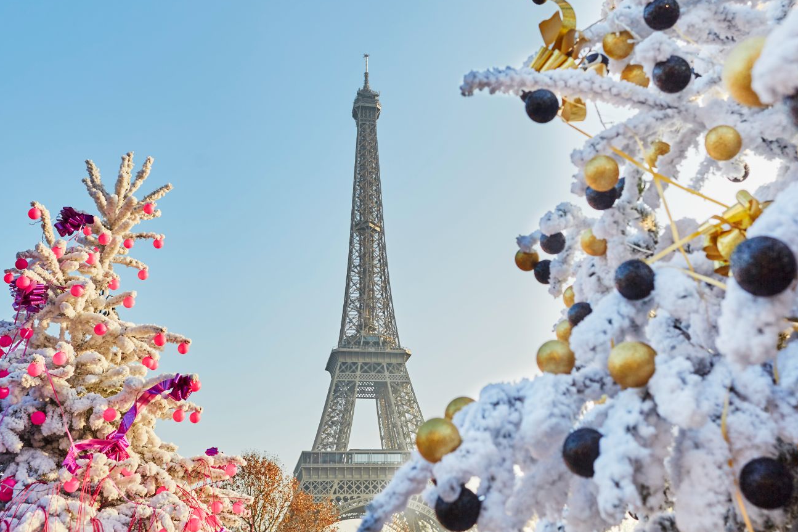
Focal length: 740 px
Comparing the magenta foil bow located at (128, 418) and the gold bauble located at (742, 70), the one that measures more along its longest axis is the magenta foil bow.
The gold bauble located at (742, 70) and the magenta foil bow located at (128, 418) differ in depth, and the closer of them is the gold bauble.
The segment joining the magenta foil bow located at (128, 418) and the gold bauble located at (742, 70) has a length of 2.3m.
